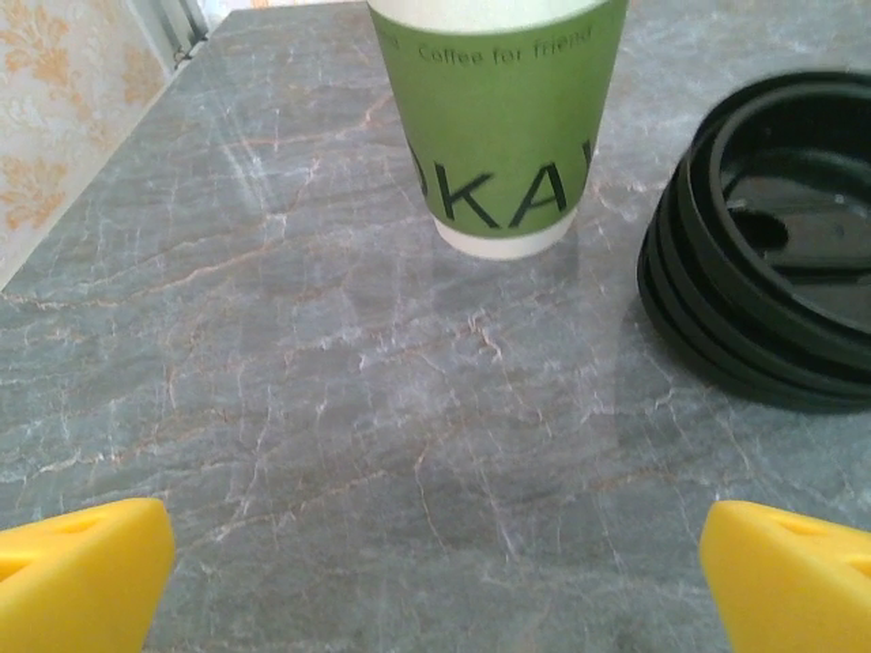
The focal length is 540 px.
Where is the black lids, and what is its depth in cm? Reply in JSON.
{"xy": [768, 272], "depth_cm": 12.2}
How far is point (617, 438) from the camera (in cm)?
16.4
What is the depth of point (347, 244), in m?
0.23
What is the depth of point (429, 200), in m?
0.21
